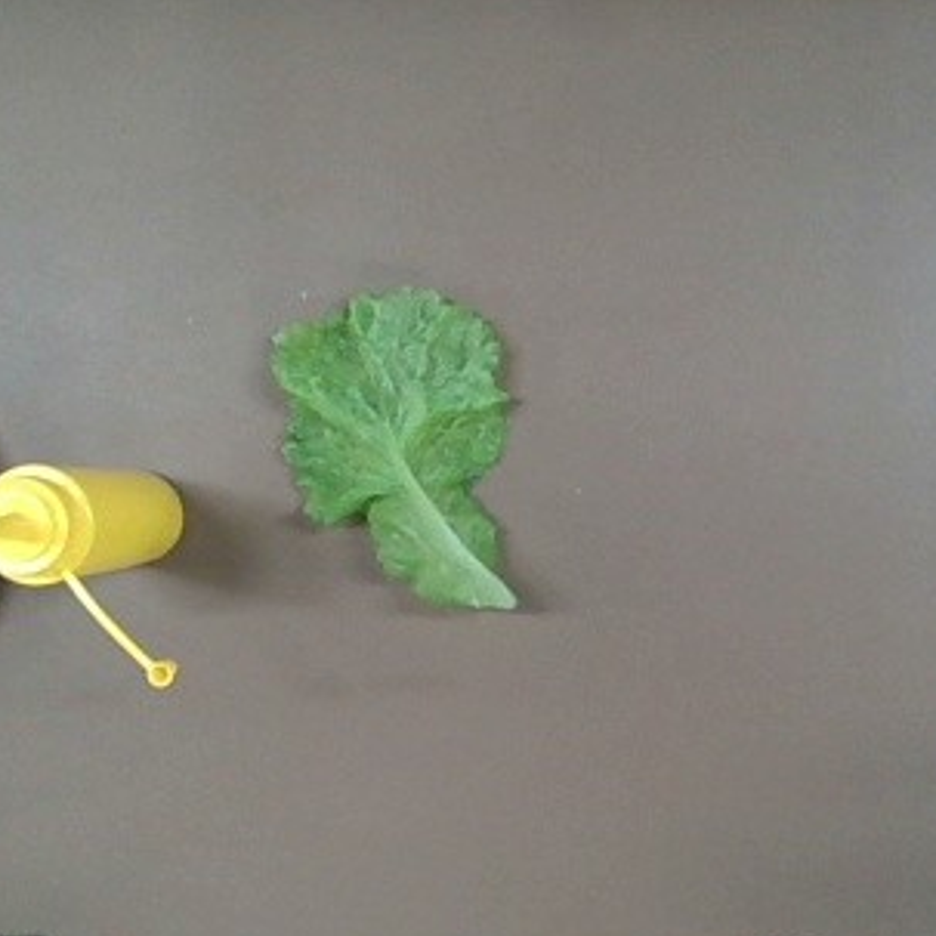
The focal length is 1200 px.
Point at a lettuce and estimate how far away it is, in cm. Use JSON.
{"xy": [396, 437], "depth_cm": 58.0}
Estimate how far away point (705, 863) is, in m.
0.611
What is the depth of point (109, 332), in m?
0.603
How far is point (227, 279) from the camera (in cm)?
60.0
